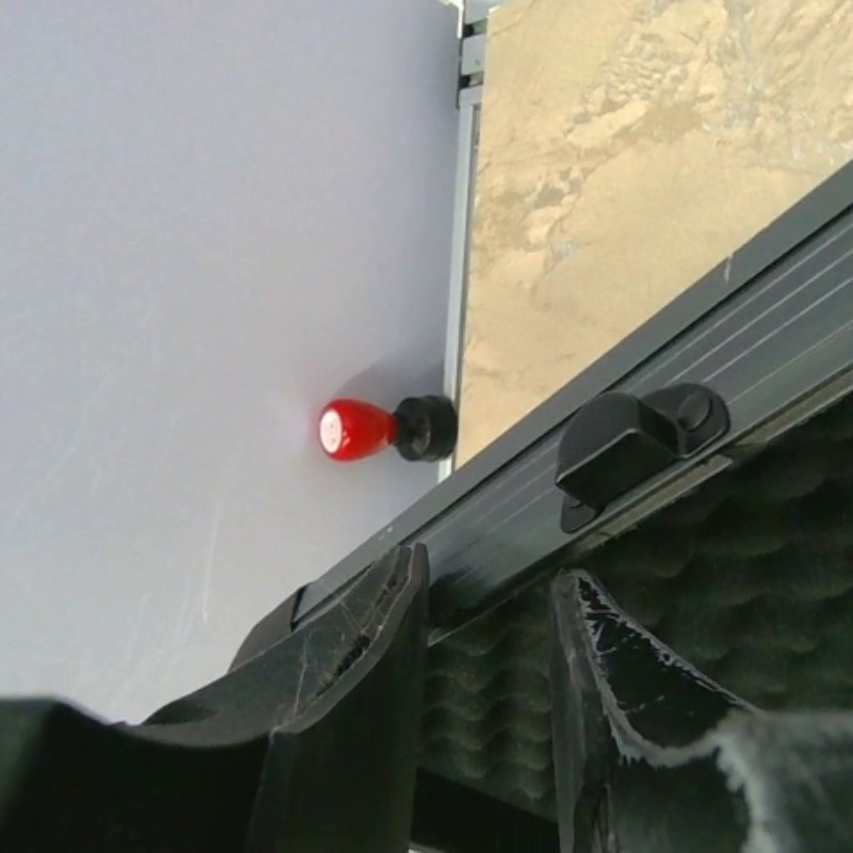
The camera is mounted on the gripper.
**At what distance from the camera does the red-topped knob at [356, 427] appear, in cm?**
42.3 centimeters

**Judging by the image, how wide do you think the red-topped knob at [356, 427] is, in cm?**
4.3 centimeters

